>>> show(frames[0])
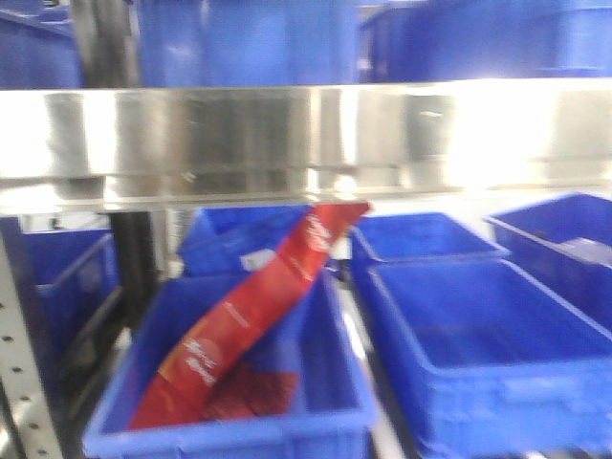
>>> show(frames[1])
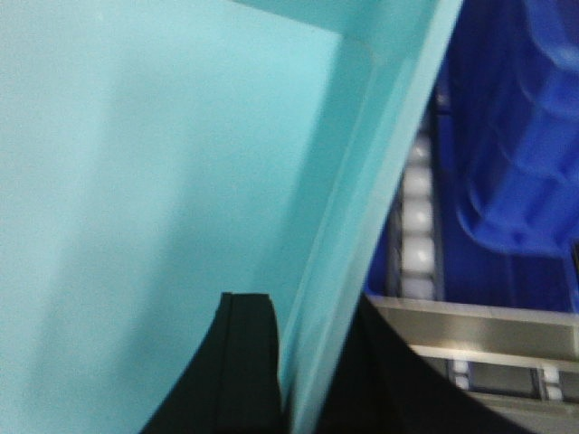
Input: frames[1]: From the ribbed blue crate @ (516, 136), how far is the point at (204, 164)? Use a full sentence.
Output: The ribbed blue crate @ (516, 136) and the point at (204, 164) are 18.4 cm apart.
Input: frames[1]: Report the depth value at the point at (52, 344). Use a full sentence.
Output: The estimated depth of the point at (52, 344) from the camera is 17.6 cm.
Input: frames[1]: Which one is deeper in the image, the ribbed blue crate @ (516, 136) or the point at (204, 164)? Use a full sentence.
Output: Of the point at (204, 164) and the ribbed blue crate @ (516, 136), the one with the larger depth is the ribbed blue crate @ (516, 136).
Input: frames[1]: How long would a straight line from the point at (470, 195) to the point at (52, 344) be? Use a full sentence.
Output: The point at (52, 344) lies at a distance from the point at (470, 195) of about 28.1 cm.
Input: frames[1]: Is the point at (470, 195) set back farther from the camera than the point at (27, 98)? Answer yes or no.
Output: Yes.
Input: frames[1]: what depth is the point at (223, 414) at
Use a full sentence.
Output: The point at (223, 414) is at a depth of 7.1 cm.
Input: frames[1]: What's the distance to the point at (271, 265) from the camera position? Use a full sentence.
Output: The camera is separated from the point at (271, 265) by 17.8 cm.
